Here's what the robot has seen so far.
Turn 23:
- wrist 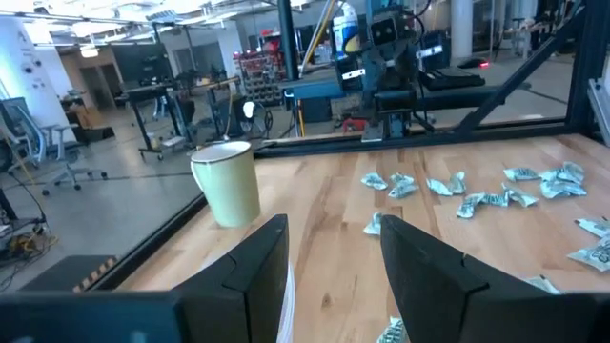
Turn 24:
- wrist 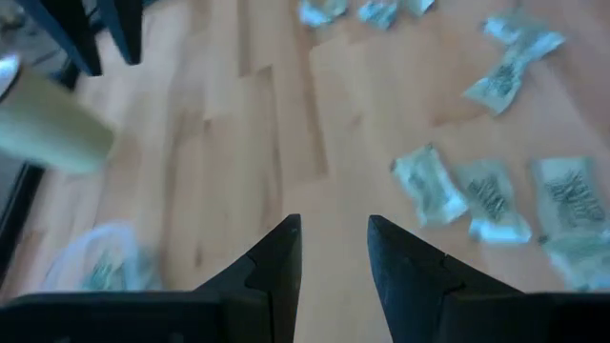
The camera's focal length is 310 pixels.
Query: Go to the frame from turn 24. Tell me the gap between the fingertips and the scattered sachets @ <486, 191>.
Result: about 0.140 meters
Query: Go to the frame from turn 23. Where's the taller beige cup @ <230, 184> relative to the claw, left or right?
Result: left
